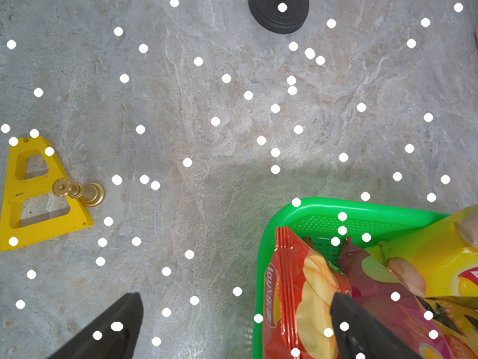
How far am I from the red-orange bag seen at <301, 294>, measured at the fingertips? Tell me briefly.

Something like 61 millimeters.

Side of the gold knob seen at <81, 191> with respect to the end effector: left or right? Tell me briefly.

From what I can see, left.

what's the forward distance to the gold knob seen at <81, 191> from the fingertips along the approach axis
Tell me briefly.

The gold knob seen at <81, 191>: 145 millimeters.

